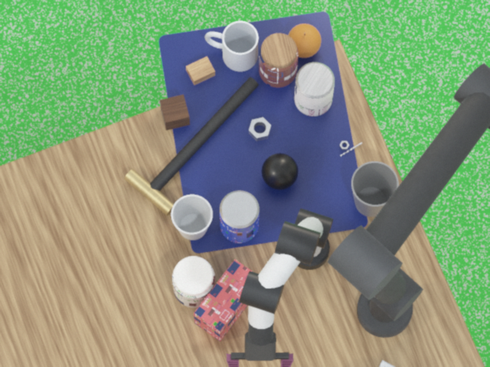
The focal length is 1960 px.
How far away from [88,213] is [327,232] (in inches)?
19.54

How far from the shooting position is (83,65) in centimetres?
454.1

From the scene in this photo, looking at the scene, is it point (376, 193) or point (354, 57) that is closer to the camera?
point (376, 193)

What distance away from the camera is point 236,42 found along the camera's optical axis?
12.695ft

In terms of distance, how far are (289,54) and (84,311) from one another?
62.5 centimetres

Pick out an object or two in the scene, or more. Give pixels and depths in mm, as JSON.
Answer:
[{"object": "can", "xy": [239, 216], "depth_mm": 3652}, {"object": "box", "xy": [223, 302], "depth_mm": 3634}]

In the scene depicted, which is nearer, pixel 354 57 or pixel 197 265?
pixel 197 265

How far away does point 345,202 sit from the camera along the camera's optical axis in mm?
3776

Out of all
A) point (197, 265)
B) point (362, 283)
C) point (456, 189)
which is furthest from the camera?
point (456, 189)

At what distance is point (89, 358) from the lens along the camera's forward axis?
12.090 feet

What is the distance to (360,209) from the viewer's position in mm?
3742

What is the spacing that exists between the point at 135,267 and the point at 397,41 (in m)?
1.111

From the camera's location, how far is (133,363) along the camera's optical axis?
3.682 metres

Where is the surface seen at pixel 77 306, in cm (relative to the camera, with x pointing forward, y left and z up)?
(371.5, 31.7, -23.3)

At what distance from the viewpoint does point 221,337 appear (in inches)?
144.75

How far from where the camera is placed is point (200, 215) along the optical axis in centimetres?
375.7

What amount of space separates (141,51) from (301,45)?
0.819m

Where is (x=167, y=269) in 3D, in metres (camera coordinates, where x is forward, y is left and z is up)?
(3.737, 0.148, -0.164)
